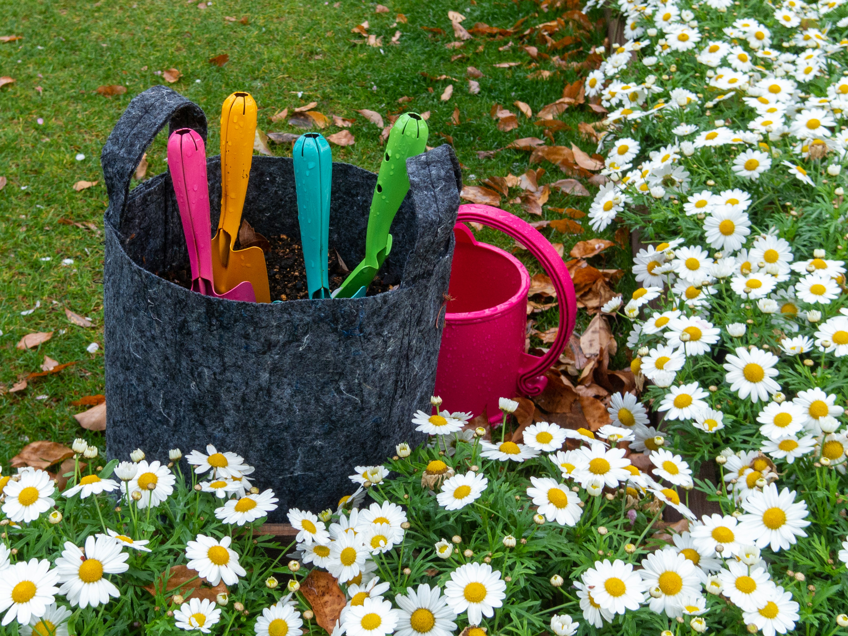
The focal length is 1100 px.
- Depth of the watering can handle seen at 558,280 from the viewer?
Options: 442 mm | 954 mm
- 954 mm
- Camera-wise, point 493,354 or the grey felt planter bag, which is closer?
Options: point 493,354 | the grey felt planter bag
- the grey felt planter bag
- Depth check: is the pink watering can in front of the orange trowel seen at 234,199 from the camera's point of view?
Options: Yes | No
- No
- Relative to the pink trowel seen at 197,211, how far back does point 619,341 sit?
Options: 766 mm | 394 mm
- 394 mm
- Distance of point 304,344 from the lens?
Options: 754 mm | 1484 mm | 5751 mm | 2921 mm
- 754 mm
